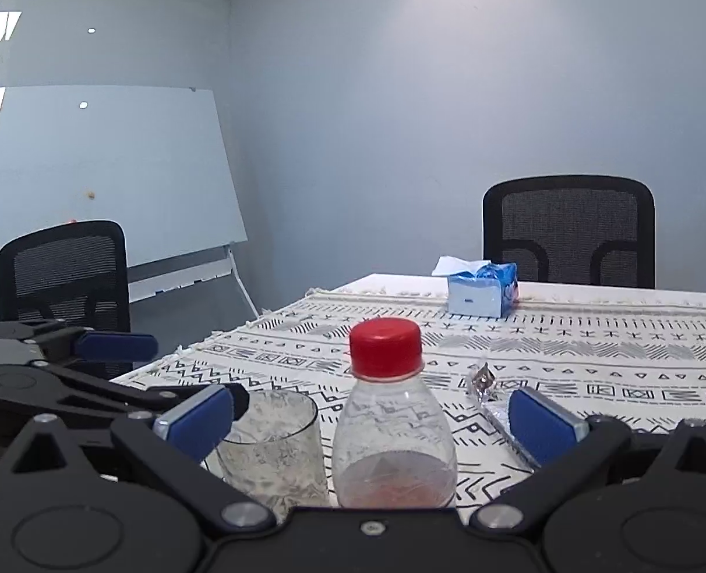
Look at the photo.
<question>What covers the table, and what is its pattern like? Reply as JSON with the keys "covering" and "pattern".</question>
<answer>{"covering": "tablecloth", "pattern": "black geometric designs on white"}</answer>
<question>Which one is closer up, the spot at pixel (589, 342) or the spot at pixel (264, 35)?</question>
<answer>spot at pixel (589, 342)</answer>
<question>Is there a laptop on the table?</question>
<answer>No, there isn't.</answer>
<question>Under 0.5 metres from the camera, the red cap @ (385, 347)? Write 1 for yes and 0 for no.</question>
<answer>1</answer>
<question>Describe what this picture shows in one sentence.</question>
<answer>A black gripper with blue-padded fingers faces a table holding a drinking glass, a clear plastic bottle and a pack of tissues, with chairs and a whiteboard in the background.</answer>
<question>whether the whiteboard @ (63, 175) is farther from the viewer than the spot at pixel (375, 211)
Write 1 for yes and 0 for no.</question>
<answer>0</answer>
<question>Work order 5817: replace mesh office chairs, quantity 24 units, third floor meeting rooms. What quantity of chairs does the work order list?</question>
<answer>24 units</answer>
